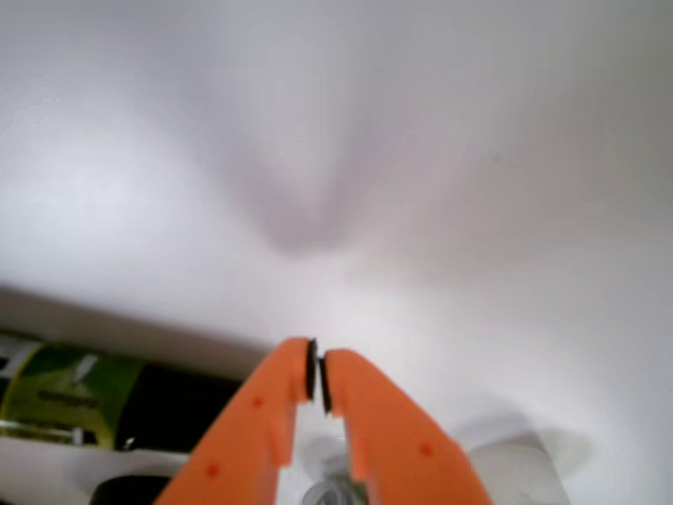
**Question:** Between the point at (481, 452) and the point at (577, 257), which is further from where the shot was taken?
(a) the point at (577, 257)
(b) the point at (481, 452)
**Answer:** b

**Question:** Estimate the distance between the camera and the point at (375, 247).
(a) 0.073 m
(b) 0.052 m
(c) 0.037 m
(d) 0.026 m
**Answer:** a

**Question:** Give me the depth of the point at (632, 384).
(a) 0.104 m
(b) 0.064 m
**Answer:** a

